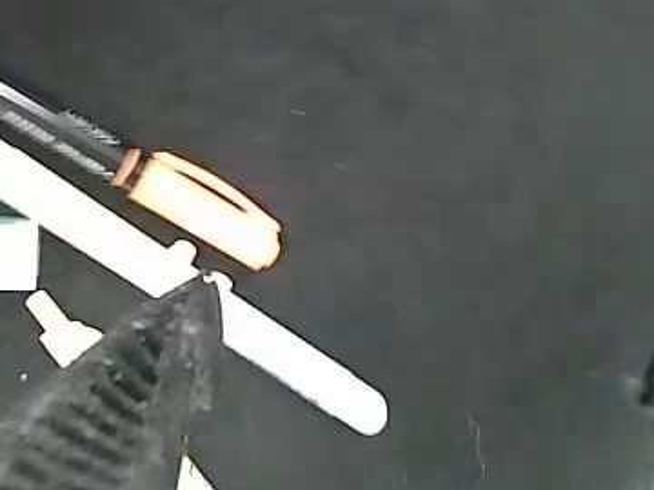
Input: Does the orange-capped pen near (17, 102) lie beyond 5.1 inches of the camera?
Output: yes
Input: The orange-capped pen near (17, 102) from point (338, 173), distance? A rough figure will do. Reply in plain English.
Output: Roughly 4 inches.
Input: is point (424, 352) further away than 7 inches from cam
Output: yes
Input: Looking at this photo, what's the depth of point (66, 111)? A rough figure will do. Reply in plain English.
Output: 8 inches from the camera.
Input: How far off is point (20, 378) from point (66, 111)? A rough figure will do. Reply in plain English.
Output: Looks like 3 inches.
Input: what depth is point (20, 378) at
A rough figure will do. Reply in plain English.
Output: Its depth is about 9 inches.
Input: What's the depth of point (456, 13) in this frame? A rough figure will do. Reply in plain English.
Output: 9 inches or so.
